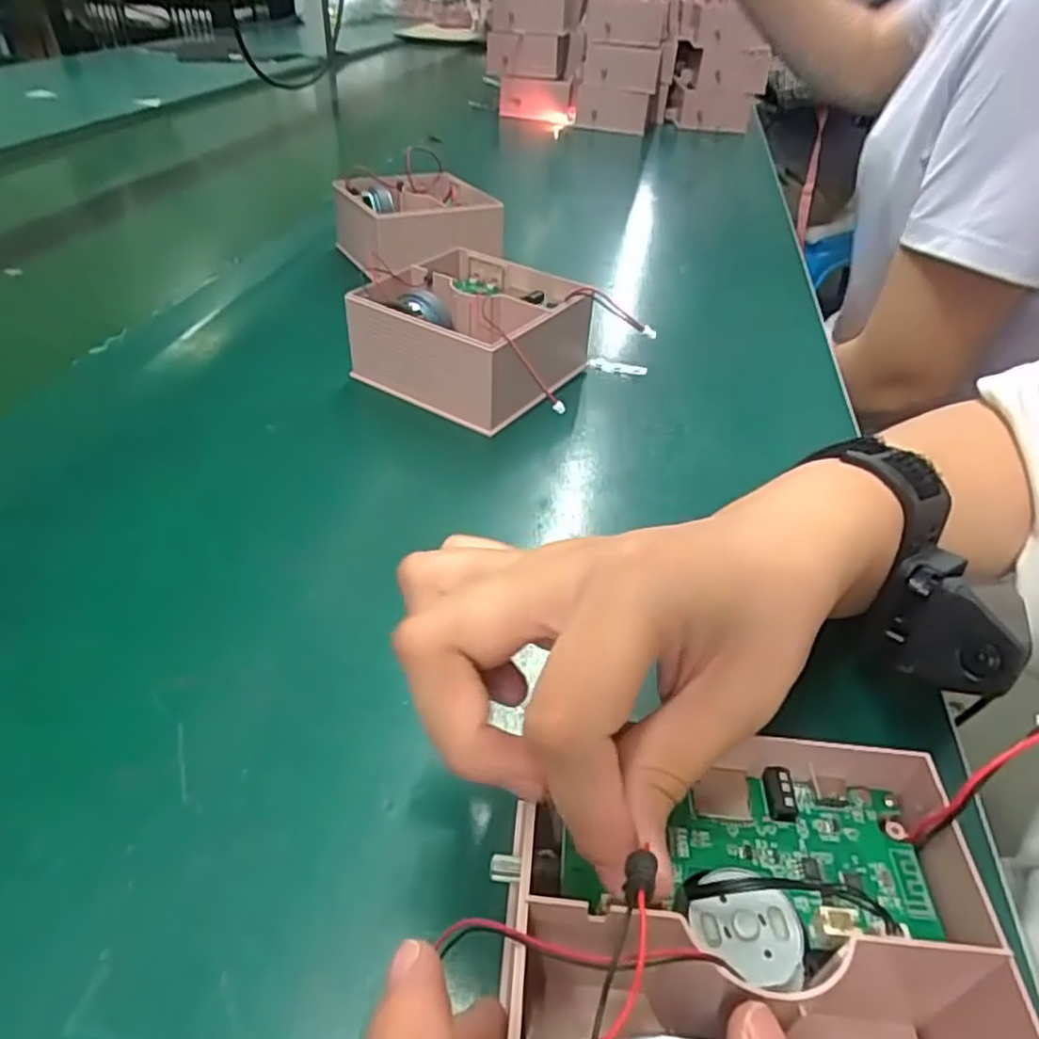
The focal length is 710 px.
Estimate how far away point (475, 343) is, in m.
0.38
